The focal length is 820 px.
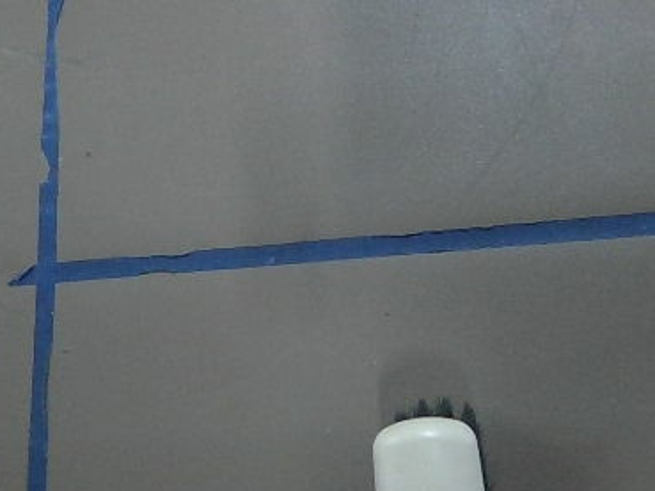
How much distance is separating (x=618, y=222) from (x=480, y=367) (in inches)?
3.41

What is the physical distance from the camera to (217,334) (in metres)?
0.38

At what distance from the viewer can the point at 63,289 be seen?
1.322ft

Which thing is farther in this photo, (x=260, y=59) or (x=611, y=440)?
(x=260, y=59)

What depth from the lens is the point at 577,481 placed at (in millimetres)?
334

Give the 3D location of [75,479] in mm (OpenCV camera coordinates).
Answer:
(-115, 107, 386)

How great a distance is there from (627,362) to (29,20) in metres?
0.34

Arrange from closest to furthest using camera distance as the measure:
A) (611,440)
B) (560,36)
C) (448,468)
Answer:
(448,468) < (611,440) < (560,36)

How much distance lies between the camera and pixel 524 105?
36.4cm

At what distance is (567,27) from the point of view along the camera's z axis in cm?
36.5

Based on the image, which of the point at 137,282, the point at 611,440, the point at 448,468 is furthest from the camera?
the point at 137,282

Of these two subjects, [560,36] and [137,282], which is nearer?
[560,36]

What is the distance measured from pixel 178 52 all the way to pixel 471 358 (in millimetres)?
206

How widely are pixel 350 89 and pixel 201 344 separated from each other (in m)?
0.14

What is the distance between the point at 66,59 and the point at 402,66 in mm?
173

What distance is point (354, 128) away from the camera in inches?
15.01

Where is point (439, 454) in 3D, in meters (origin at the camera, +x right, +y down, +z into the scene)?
(0.040, 0.075, 0.295)

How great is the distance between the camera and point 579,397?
33.9 centimetres

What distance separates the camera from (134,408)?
0.39m

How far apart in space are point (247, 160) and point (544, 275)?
14.8 cm

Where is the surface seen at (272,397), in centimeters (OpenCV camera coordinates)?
(-2.4, 6.8, 37.0)

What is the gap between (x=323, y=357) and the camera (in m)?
0.37
